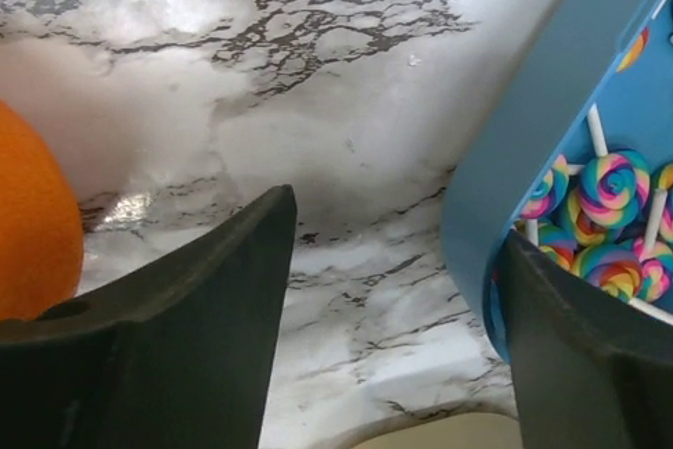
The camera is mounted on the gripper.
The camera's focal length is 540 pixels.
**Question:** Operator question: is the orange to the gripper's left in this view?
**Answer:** Yes

